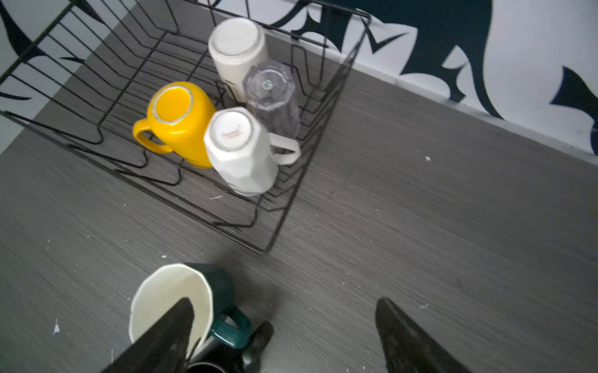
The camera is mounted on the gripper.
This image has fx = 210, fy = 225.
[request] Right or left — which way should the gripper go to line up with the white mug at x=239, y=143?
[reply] left
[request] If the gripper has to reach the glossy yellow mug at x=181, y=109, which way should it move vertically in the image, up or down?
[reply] up
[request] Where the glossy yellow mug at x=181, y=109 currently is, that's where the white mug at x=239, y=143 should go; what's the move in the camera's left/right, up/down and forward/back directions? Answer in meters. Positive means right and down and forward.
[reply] -0.075, -0.043, 0.029
